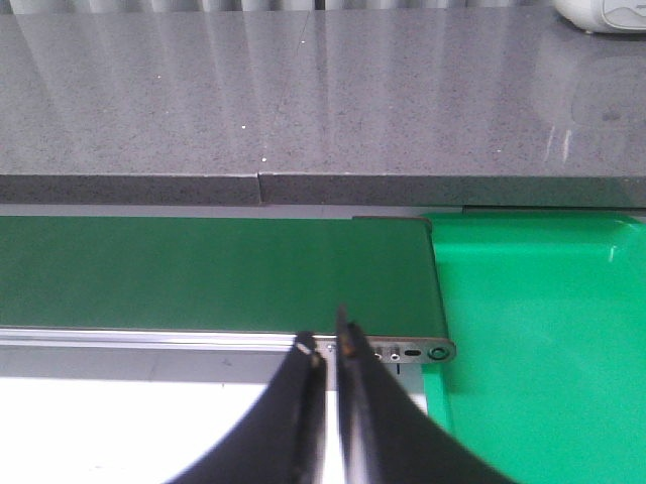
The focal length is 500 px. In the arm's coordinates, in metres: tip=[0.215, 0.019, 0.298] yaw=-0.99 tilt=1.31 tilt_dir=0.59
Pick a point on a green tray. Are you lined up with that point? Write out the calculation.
Green tray: pixel (541, 392)
Spot straight below the gripper: (332, 366)
Offset right in the image ≈ 0.166 m
Offset up in the image ≈ 0.187 m (measured parallel to the ground, though from here the point appears below the landing spot)
Image right, in the arm's axes = (cos(yaw), sin(yaw)) = (cos(-0.99), sin(-0.99)) = (0.549, -0.836)
Image up, in the arm's axes = (-sin(yaw), cos(yaw)) = (0.836, 0.549)
Move = offset right × image right + offset up × image up = 0.166 × (0.549, -0.836) + 0.187 × (0.836, 0.549) = (0.247, -0.036) m
Goal = tip + move = (0.215, 0.019) + (0.247, -0.036) = (0.462, -0.017) m
Distance to move = √(0.247² + (-0.036)²) = 0.250 m
Lined up (within 0.02 m)? 0.250 ≥ 0.02, so no
